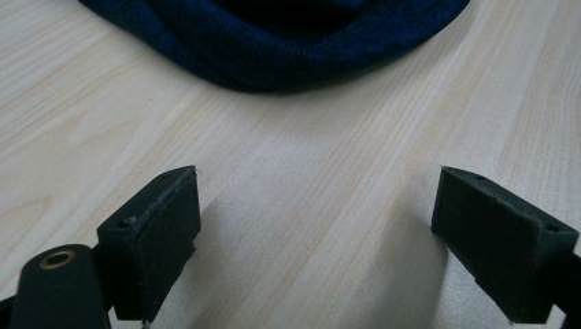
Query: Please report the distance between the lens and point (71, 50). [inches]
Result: 5.8
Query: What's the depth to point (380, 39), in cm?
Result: 13.7
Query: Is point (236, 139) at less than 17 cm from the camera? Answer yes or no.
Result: Yes
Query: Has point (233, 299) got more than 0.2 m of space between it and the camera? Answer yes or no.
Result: No
